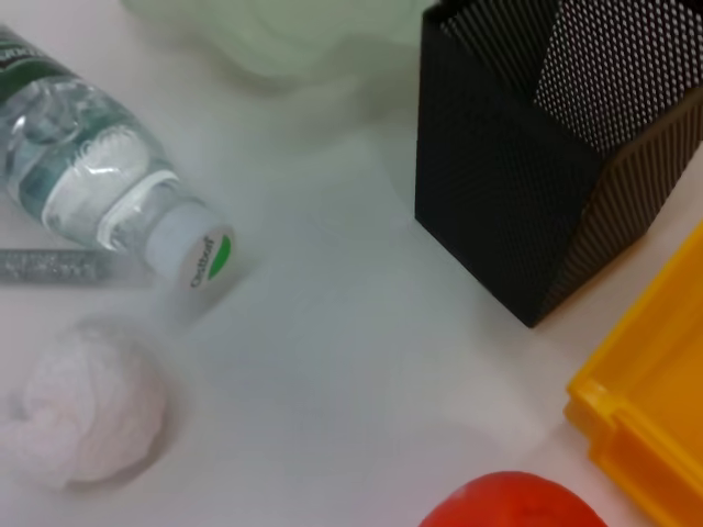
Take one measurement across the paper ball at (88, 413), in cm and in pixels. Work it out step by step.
Actual size: about 4.8 cm
Edge pixels: (30, 375), (147, 453)
Apparent size = sqrt((147 - 30)^2 + (453 - 375)^2) = 141 px
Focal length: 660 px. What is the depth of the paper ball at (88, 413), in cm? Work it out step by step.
Distance from the camera = focal length * actual size / apparent size = 660 * 4.8 / 141 = 22.5 cm
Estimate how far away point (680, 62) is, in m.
0.216
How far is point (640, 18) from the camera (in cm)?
21.9
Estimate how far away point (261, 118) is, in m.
0.328
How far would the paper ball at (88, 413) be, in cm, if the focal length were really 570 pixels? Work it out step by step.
Distance from the camera = focal length * actual size / apparent size = 570 * 4.8 / 141 = 19.4 cm
